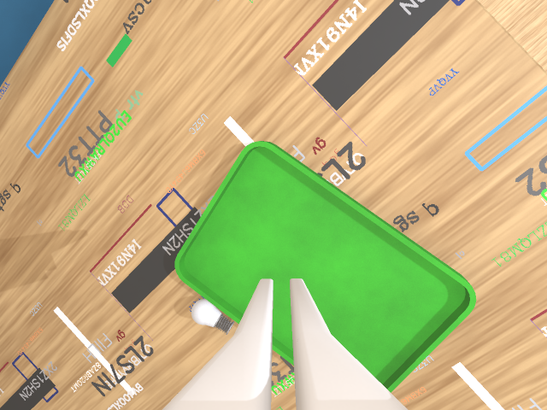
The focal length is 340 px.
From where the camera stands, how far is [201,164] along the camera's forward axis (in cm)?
29.5

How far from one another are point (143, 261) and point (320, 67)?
0.784 ft

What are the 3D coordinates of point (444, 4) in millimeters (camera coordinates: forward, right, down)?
(234, 119, -140)

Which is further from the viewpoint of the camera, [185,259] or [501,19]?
[501,19]

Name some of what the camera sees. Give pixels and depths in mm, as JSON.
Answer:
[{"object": "bulb", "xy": [210, 316], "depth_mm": 299}, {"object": "tray", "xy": [332, 256], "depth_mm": 281}]

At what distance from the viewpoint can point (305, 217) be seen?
0.918 ft

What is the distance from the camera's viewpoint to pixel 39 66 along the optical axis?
1.023 feet

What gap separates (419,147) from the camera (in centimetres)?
25.4

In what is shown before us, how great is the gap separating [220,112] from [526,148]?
233 millimetres

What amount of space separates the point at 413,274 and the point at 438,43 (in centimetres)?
17.4

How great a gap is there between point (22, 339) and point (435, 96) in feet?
1.588

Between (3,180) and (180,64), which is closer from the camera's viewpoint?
(180,64)

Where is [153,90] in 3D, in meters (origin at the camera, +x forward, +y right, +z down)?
(0.292, -0.105, -0.100)

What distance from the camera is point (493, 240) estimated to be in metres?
0.255

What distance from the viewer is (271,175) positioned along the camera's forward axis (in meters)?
0.280

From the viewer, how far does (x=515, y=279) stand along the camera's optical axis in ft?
0.841

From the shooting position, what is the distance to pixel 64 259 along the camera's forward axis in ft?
1.136

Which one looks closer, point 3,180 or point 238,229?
point 238,229
